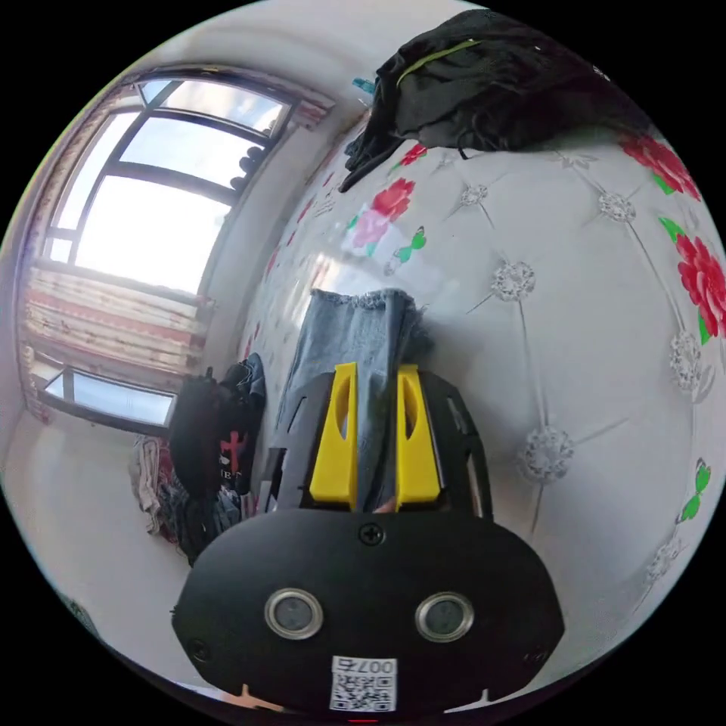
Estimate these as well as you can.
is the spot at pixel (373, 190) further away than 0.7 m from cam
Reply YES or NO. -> NO
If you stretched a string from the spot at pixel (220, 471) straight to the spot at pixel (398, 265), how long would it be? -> Approximately 0.929 m
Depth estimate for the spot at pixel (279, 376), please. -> Approximately 0.638 m
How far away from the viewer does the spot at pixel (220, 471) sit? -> Approximately 0.697 m
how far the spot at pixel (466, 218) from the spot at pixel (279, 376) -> Approximately 0.614 m
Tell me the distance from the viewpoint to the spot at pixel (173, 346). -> Approximately 1.643 m
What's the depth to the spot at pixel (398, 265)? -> Approximately 0.305 m
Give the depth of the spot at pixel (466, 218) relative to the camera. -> Approximately 0.218 m
